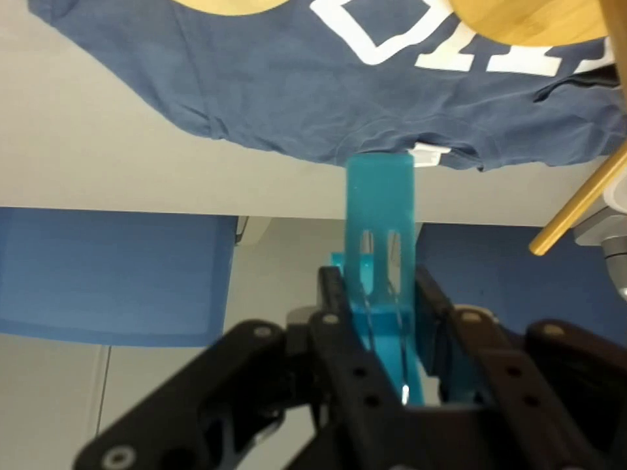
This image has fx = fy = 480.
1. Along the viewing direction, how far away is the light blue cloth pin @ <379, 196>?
I'd say 16.6cm.
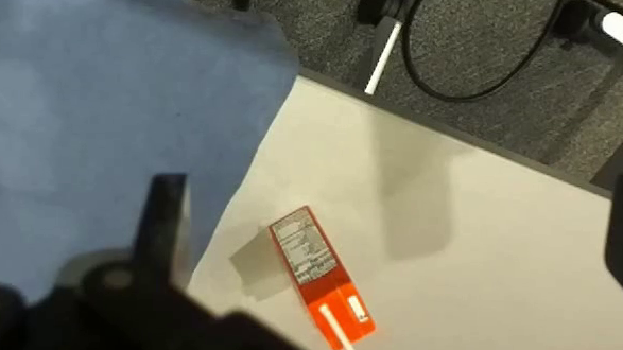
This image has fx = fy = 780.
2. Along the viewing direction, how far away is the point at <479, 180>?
I'd say 59.4cm.
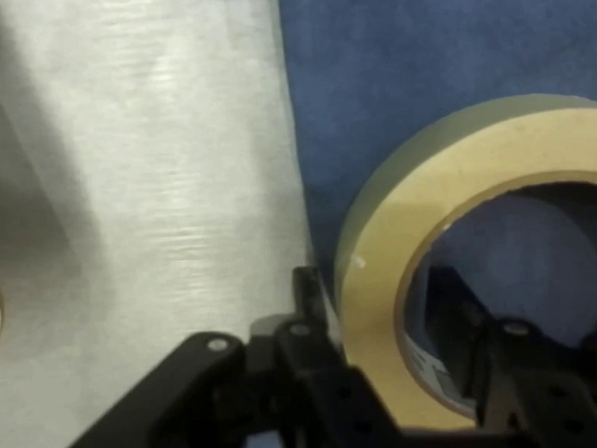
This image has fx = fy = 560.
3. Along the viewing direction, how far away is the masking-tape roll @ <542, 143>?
I'd say 14.1cm.
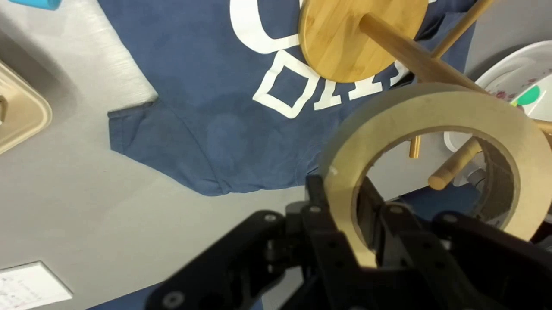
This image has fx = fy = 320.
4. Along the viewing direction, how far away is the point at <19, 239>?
I'd say 46.9cm.
